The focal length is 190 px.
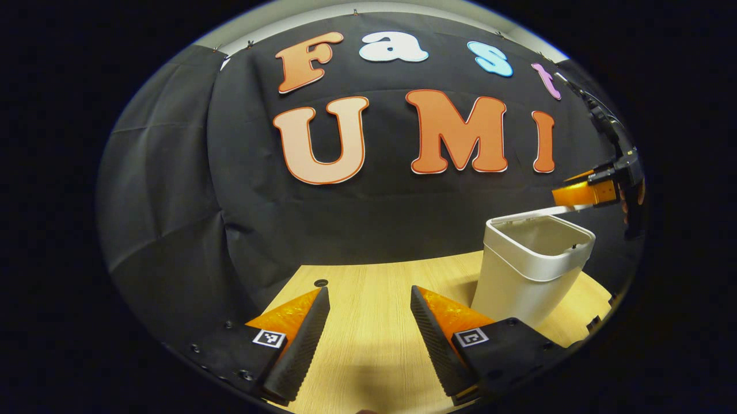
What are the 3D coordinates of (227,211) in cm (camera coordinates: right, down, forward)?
(-46.2, 0.3, 47.5)

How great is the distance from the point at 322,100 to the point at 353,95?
106mm

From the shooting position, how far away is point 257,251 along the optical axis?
59.4 centimetres

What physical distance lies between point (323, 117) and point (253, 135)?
265mm

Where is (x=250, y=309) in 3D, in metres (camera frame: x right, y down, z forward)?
(-0.472, 0.450, 0.527)

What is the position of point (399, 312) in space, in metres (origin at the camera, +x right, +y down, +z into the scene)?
(0.102, 0.381, 0.514)

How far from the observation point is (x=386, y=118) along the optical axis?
514mm

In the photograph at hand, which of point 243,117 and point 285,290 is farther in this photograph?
point 285,290

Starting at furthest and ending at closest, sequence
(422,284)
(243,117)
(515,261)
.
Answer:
(422,284), (243,117), (515,261)

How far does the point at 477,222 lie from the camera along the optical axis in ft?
2.199

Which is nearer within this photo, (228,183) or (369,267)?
(228,183)

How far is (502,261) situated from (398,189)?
1.411 ft

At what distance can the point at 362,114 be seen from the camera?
0.510 metres

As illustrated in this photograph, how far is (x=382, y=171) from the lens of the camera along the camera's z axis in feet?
1.962

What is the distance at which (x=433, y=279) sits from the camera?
2.156ft

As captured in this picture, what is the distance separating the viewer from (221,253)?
1.475 ft

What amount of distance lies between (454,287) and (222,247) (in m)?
0.840

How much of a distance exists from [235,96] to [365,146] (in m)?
0.538

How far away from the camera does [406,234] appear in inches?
28.02

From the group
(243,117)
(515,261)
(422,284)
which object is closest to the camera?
(515,261)

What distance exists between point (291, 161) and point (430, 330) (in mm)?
651

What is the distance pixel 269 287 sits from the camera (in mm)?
638

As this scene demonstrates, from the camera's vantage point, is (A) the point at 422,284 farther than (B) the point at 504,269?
Yes
